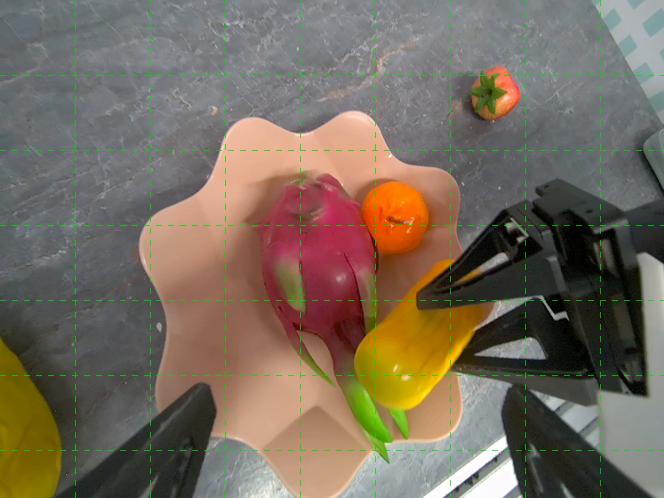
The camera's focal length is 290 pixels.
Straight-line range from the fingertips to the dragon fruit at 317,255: 10 cm.
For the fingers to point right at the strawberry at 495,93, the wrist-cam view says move up.
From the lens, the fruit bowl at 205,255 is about 21 cm away.
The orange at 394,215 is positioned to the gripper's right.
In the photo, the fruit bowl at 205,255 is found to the left of the gripper.
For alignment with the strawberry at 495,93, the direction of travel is right.
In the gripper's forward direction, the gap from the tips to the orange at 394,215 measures 16 cm.
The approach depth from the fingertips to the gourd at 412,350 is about 6 cm.
